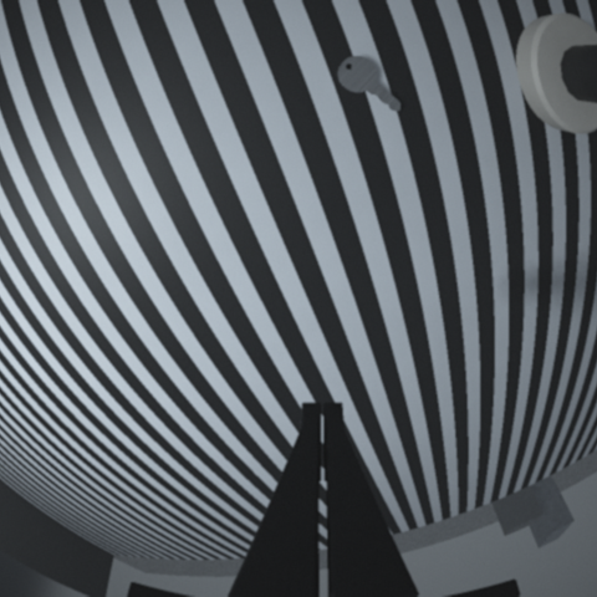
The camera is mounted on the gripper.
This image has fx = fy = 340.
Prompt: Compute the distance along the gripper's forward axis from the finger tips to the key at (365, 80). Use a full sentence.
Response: The fingertips would come level with the key at (365, 80) after a forward move of 11.0 cm.

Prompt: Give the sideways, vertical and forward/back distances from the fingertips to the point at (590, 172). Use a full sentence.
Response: Your fingertips get to the point at (590, 172) if you move the hand 22.1 cm right, 10.4 cm up and 13.0 cm forward.

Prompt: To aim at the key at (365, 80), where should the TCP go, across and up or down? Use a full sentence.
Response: Before approaching the key at (365, 80), the arm must first move 2.5 cm right and 14.1 cm up.

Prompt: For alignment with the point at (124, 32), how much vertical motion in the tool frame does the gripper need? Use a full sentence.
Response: Looking through the wrist camera, the vertical separation between the gripper's forward line and the point at (124, 32) is 18.7 cm up.

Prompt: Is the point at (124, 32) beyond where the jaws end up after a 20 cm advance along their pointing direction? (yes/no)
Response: no

